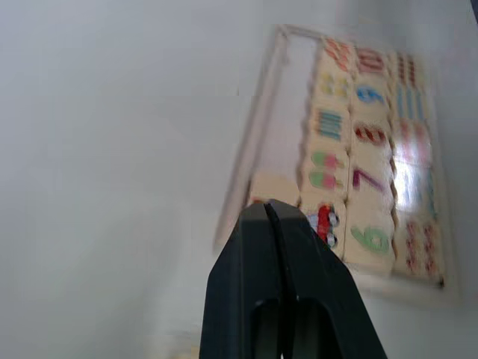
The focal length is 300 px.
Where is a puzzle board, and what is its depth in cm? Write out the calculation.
Position in the image: (340, 145)
Edge pixels: (247, 130), (445, 188)
Size in the image = √((445 − 247)² + (188 − 130)²) = 206 px
Physical size ≈ 13.0 cm
Depth = focal length × physical size / size in the image = 300 × 13.0 / 206 = 18.9 cm
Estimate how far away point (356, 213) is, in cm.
16.4
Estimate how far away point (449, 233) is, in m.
0.17
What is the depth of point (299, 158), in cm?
17.9
